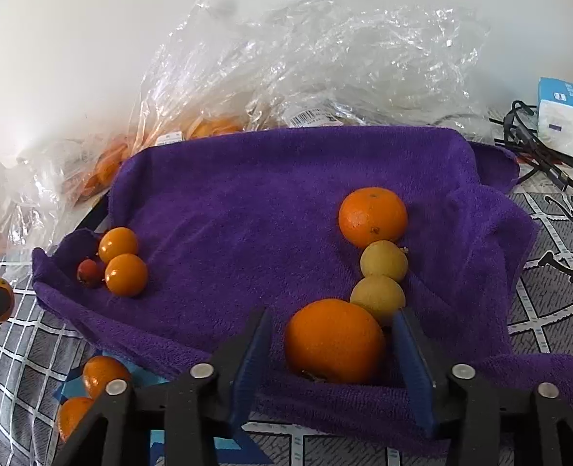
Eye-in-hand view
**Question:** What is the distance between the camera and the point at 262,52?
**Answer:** approximately 31.1 cm

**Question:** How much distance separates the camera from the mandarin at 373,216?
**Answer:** approximately 16.1 cm

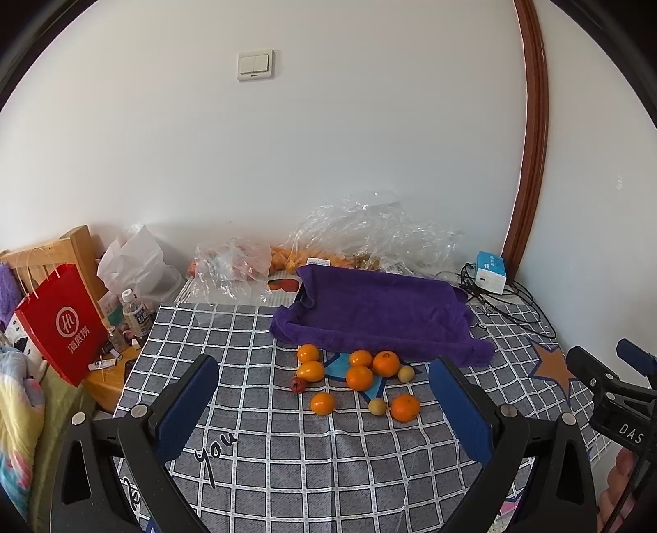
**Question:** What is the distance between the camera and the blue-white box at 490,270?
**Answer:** approximately 56.2 cm

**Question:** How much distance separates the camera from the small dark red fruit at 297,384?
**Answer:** approximately 33.4 cm

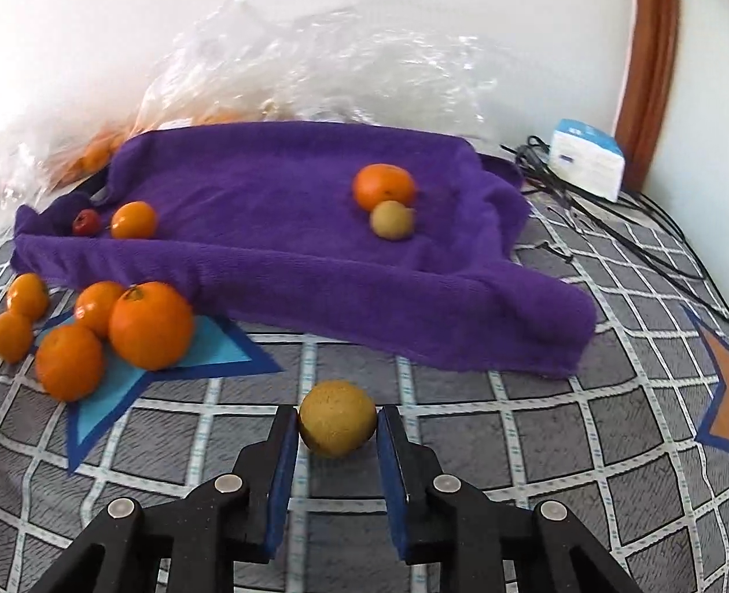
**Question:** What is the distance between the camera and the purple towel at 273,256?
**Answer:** approximately 15.2 cm

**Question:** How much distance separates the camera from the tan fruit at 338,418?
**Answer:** approximately 10.5 cm

